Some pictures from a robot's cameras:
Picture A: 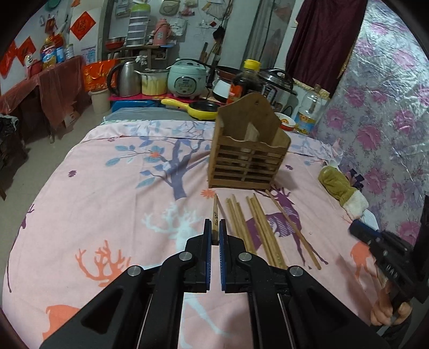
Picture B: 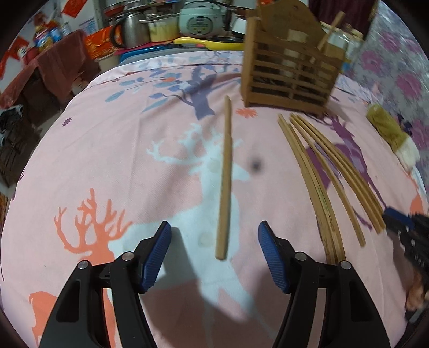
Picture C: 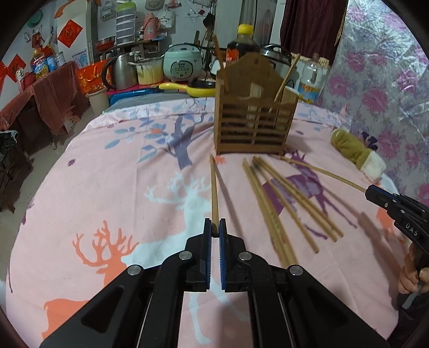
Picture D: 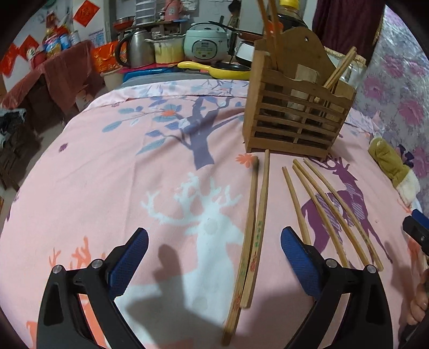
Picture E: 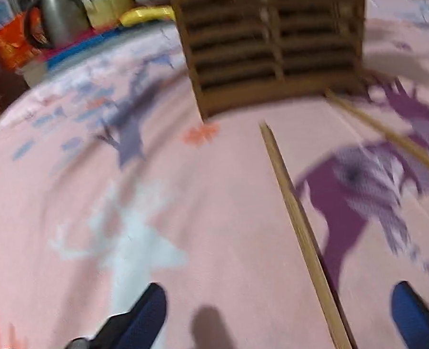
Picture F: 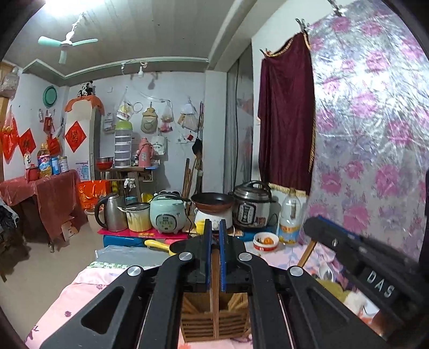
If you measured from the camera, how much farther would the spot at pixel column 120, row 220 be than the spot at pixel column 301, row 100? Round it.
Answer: Just about 0.20 m.
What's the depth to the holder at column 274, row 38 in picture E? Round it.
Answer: Somewhere near 0.20 m.
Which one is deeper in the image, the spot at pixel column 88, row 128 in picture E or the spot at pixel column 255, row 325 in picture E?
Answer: The spot at pixel column 88, row 128 in picture E is more distant.
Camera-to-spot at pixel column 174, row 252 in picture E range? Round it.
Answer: The depth is 0.16 m.
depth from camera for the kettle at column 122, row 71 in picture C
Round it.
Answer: About 0.65 m.
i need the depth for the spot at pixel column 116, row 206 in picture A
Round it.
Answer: It's roughly 0.26 m from the lens.
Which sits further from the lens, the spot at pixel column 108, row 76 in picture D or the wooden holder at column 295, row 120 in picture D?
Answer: The spot at pixel column 108, row 76 in picture D is more distant.
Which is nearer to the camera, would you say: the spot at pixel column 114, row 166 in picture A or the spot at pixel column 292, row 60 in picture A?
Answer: The spot at pixel column 114, row 166 in picture A is nearer the lens.
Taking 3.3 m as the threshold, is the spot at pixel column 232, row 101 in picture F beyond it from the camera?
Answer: Nope.
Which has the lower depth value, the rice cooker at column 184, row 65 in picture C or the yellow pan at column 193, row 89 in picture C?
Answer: I'd say the yellow pan.
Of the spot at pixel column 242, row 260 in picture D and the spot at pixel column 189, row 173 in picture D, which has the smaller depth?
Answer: The closer one is the spot at pixel column 242, row 260 in picture D.
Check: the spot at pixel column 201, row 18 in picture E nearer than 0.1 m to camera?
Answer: Nope.
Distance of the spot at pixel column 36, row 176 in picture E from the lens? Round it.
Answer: I'd say 0.25 m.
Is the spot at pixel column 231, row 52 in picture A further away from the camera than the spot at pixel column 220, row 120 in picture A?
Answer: Yep.
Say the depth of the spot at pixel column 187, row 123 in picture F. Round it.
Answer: Maybe 2.28 m.
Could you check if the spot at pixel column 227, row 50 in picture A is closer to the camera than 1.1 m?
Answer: Nope.
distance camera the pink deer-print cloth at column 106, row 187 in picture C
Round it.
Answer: I'd estimate 0.23 m.
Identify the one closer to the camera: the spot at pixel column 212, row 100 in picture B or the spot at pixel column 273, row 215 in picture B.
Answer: The spot at pixel column 273, row 215 in picture B.
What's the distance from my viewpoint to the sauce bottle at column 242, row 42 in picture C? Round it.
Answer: That's 0.25 m.
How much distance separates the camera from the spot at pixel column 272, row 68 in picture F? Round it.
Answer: Close to 0.91 m.
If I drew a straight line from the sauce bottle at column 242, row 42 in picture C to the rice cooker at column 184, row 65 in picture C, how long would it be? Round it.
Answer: 0.56 m or so.
